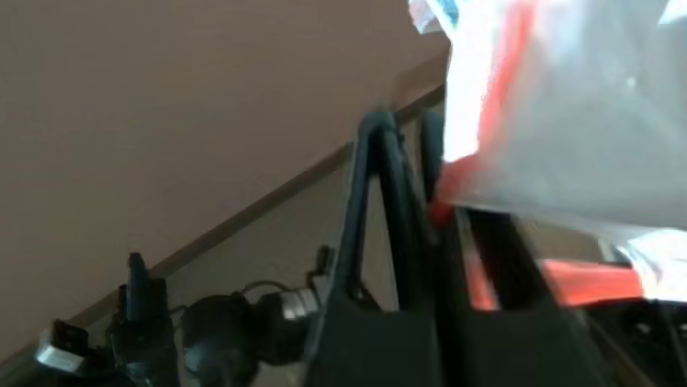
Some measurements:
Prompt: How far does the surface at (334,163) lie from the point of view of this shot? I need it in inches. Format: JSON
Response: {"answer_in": 34.5}

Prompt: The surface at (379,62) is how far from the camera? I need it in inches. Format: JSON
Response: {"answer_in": 30.9}

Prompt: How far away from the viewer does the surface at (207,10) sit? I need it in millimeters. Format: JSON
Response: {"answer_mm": 683}

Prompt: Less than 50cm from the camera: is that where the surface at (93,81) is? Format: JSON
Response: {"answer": false}

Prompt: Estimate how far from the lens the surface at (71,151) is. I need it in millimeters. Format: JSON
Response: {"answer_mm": 747}

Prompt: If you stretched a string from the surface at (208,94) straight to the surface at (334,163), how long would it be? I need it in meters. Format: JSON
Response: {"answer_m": 0.218}

